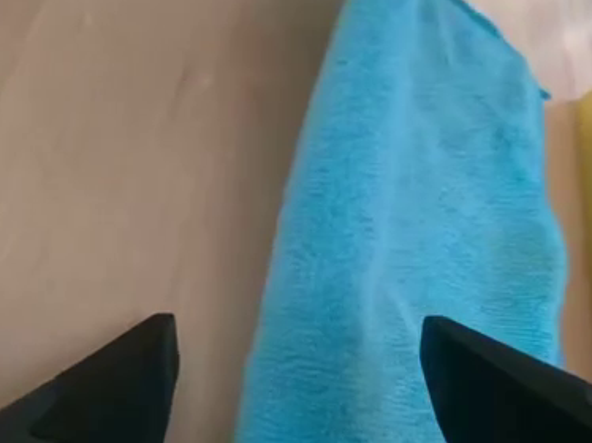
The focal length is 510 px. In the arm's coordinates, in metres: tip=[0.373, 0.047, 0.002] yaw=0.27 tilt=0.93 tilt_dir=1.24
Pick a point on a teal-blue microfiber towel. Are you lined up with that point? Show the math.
Teal-blue microfiber towel: at (418, 236)
Going straight down, the gripper lands at: (277, 349)
Error right in the image: about 0.051 m
Error up in the image: about 0.038 m
Image right, in the arm's axes = (cos(yaw), sin(yaw)) = (cos(0.27), sin(0.27)) = (0.964, 0.267)
Image up, in the arm's axes = (-sin(yaw), cos(yaw)) = (-0.267, 0.964)
Move = error right * image right + error up * image up = 0.051 * (0.964, 0.267) + 0.038 * (-0.267, 0.964) = (0.039, 0.050) m
New position = tip + move = (0.373, 0.047) + (0.039, 0.050) = (0.412, 0.097) m
Distance to move = sqrt(0.039^2 + 0.050^2) = 0.063 m
Lined up (within 0.02 m)? 0.063 >= 0.02, so no
